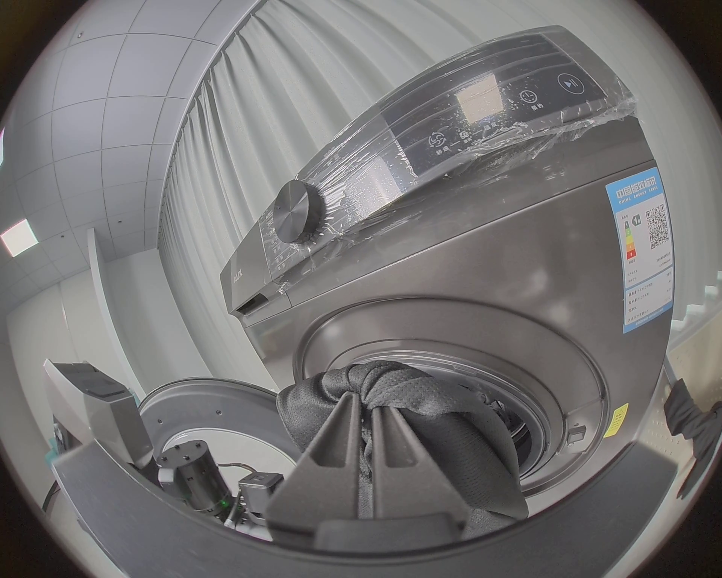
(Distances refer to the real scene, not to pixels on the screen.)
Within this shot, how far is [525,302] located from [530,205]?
6.5 centimetres

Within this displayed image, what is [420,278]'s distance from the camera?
145 millimetres

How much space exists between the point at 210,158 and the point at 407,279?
5.886 feet

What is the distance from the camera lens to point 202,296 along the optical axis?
1.843 metres

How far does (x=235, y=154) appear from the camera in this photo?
91.8 centimetres

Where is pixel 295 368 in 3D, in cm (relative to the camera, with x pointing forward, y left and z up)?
(30.1, 11.1, -13.2)

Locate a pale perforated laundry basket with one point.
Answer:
[655, 450]

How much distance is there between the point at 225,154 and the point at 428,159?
1511 millimetres

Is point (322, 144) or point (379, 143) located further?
point (322, 144)

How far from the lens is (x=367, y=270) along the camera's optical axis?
16.5cm

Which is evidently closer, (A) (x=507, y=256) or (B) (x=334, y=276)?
(A) (x=507, y=256)

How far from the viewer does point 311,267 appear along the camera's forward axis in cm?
19.2

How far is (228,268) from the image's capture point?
0.319 meters

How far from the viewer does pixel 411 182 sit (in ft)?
0.381

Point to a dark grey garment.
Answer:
(436, 422)

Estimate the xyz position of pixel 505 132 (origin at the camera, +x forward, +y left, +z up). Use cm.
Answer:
(7.7, -8.2, 8.9)

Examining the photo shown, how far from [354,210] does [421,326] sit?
0.115 m

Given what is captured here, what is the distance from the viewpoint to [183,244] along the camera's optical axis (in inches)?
71.74

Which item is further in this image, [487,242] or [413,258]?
[413,258]
